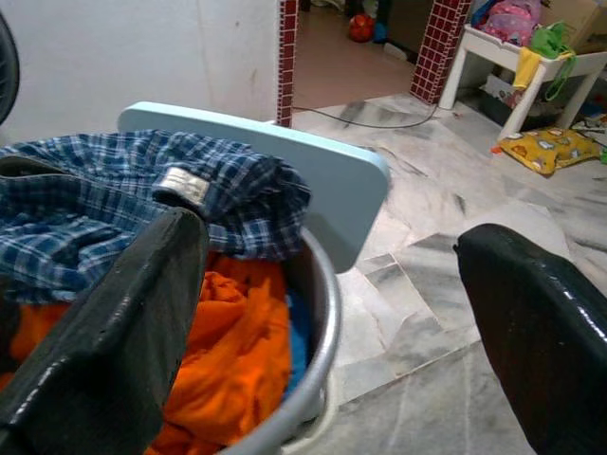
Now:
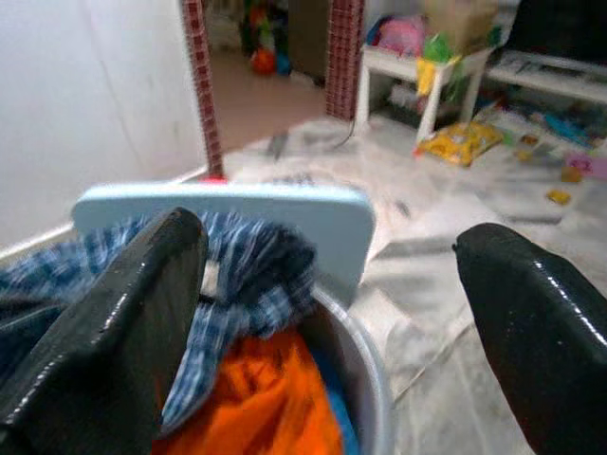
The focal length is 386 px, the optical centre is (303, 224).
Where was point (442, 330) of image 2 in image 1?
[462, 331]
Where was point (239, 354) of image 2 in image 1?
[211, 266]
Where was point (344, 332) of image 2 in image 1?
[320, 276]
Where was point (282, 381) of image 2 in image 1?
[242, 299]
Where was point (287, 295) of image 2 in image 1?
[274, 229]
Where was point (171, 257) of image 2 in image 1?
on the gripper
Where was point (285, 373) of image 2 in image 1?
[249, 296]
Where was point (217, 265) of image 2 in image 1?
[210, 181]
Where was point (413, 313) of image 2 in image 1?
[436, 307]
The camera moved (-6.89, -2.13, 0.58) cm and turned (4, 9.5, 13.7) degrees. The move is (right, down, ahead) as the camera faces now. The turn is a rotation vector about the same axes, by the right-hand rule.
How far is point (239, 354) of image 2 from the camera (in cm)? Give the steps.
Match in image 1: (211, 266)
Lens distortion: small
Without the rotation = (211, 266) rotated by (-4, -9.5, -13.7) degrees = (156, 326)
Parallax in x = 156 − 239 = -83 px
Pixels from centre = 156 − 303 = -147 px
Depth = (focal length × move right − pixels from centre × move ahead) ÷ parallax = (386 × (-6.89) − (-147) × 0.58) ÷ (-83) = (-2659.54 − (-85.26)) ÷ (-83) = -2574.28 ÷ (-83) = 31.0 cm
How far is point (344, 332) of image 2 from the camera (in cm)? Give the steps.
Match in image 1: (320, 276)
Lens distortion: small
Without the rotation = (320, 276) rotated by (-4, -9.5, -13.7) degrees = (272, 306)
Parallax in x = 272 − 344 = -72 px
Pixels from centre = 272 − 303 = -31 px
Depth = (focal length × move right − pixels from centre × move ahead) ÷ parallax = (386 × (-6.89) − (-31) × 0.58) ÷ (-72) = (-2659.54 − (-17.98)) ÷ (-72) = -2641.56 ÷ (-72) = 36.7 cm
